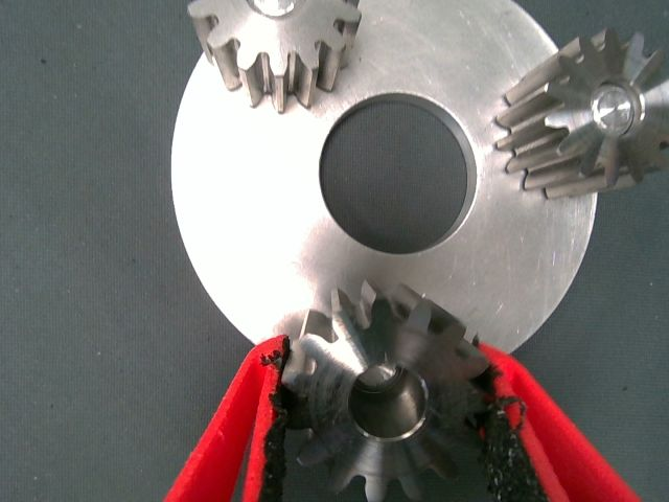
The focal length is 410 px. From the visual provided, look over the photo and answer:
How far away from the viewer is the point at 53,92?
4.76 inches

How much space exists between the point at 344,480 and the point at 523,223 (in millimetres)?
98

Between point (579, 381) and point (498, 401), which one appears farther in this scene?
point (579, 381)

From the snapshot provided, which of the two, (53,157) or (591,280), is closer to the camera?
(53,157)

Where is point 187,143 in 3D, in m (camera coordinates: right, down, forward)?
(-0.046, -0.034, 0.122)

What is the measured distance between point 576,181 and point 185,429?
140mm

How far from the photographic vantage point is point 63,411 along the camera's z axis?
125 mm

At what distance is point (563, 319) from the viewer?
0.473 ft

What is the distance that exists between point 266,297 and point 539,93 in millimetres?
98

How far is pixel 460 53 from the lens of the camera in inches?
5.17

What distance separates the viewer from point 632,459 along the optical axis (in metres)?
0.152

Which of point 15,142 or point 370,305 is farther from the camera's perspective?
point 15,142

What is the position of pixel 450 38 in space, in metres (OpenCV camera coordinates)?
(0.035, -0.071, 0.131)

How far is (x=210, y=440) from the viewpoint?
0.068 meters

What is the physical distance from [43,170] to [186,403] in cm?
8.3

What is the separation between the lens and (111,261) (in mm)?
124

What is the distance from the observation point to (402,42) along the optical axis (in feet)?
0.423

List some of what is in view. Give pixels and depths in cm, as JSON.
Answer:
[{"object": "round steel plate", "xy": [239, 208], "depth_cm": 12.4}, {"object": "larger gear", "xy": [585, 115], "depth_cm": 10.8}, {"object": "gripped gear", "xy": [402, 346], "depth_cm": 7.8}, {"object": "smaller gear", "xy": [278, 47], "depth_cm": 10.1}]
